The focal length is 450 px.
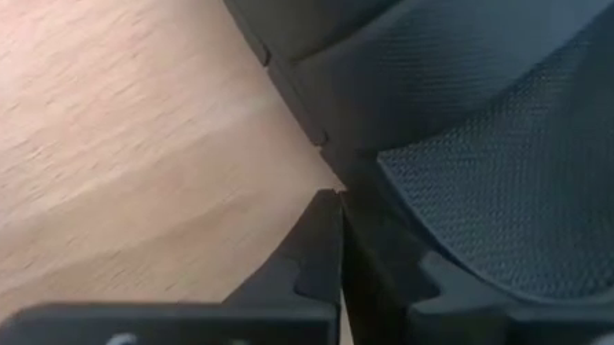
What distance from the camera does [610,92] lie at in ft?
0.392

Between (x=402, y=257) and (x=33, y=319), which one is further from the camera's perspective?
(x=402, y=257)

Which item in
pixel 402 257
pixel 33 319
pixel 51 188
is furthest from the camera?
pixel 51 188

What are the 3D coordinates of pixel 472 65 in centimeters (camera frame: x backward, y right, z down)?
(-8.0, 2.9, -1.9)

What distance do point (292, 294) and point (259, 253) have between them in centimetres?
5.4

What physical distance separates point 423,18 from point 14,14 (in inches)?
3.69

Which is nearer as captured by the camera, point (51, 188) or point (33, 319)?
point (33, 319)

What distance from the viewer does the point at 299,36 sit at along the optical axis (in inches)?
3.31

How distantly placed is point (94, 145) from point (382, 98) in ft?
0.224

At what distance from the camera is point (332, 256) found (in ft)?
0.233

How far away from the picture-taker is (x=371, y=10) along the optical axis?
0.074 m

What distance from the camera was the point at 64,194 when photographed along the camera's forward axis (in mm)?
102

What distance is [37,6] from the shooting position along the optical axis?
0.102 m

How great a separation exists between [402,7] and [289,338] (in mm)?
58

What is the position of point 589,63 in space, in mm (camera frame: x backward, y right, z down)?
(-120, 76, -29)

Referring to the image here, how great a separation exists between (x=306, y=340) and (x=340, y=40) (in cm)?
5.8

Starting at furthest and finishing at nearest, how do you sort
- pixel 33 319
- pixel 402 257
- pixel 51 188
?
pixel 51 188
pixel 402 257
pixel 33 319

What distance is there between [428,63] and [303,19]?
0.024 metres

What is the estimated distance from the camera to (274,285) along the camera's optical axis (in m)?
0.063

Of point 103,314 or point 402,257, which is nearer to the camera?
point 103,314

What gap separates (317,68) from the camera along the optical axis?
0.085 meters

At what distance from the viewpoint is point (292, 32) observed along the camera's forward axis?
3.33 inches

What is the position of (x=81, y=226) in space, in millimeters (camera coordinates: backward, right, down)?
(-103, -53, 13)
